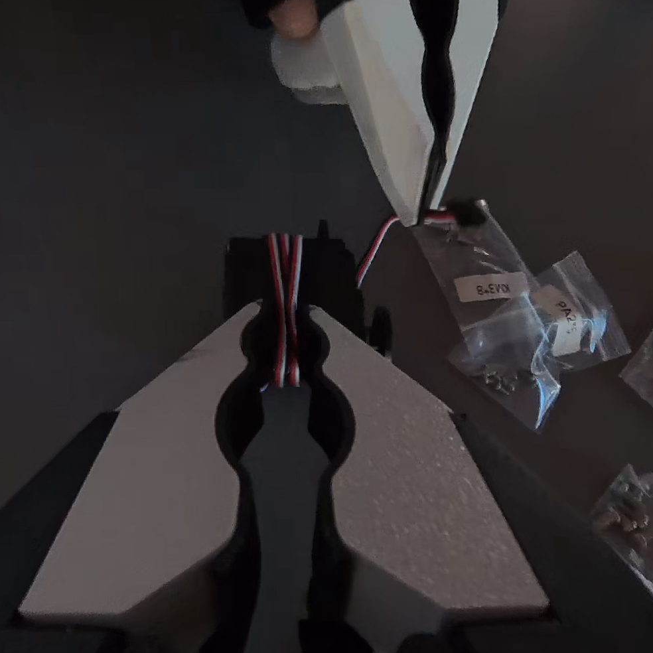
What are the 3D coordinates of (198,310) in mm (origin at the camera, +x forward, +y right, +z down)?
(175, -44, -4)

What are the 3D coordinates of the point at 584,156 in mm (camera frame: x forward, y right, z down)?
(261, 117, -77)

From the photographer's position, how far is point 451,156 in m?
0.172

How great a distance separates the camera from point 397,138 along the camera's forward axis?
0.160 meters

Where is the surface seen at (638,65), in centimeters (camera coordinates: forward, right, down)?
(30.3, 16.2, -13.6)

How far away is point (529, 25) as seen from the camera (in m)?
0.292

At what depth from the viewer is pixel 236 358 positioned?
109 millimetres

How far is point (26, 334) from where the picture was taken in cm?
15.6

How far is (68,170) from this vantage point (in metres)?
0.183

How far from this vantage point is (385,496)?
0.078 meters

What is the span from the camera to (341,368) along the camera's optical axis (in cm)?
10.7

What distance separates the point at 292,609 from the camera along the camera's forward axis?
0.476 ft
